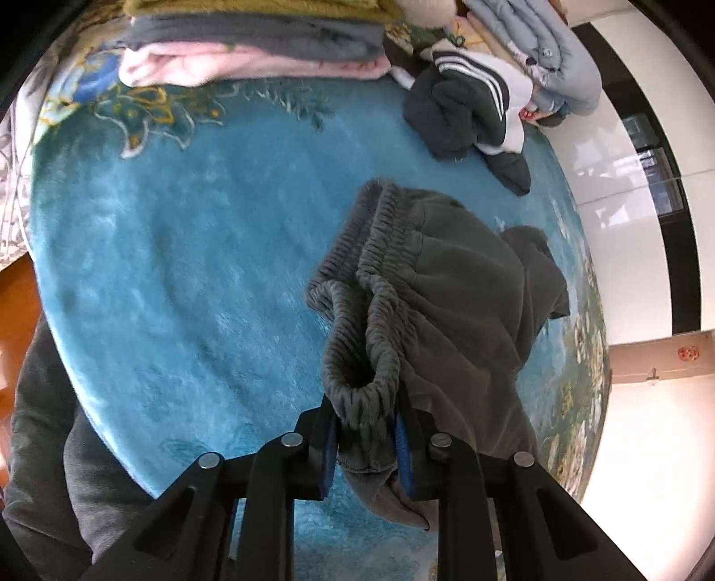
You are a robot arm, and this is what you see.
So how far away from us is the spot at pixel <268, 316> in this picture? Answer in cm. 17.0 cm
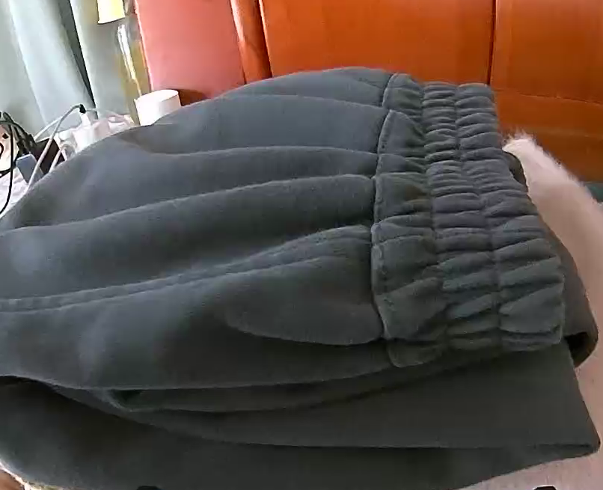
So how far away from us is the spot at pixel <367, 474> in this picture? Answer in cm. 12.2 cm
